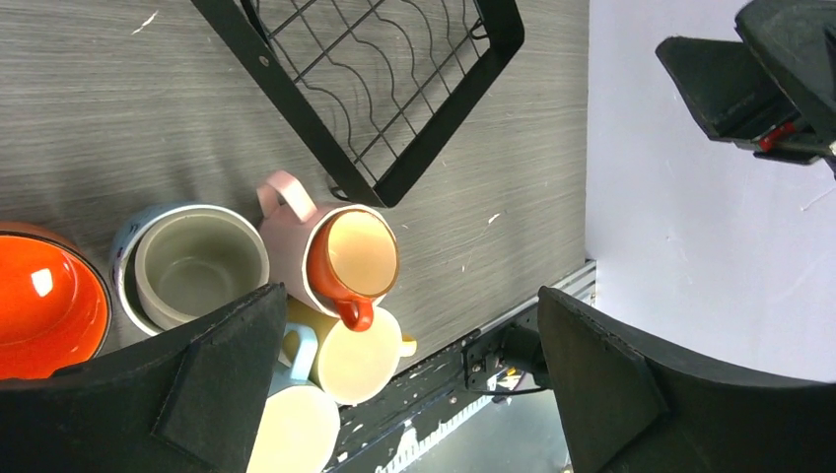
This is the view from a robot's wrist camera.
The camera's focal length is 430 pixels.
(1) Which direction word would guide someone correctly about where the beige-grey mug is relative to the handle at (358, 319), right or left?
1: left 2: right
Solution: 1
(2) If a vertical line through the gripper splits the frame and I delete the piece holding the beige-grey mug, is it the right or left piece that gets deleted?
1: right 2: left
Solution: 2
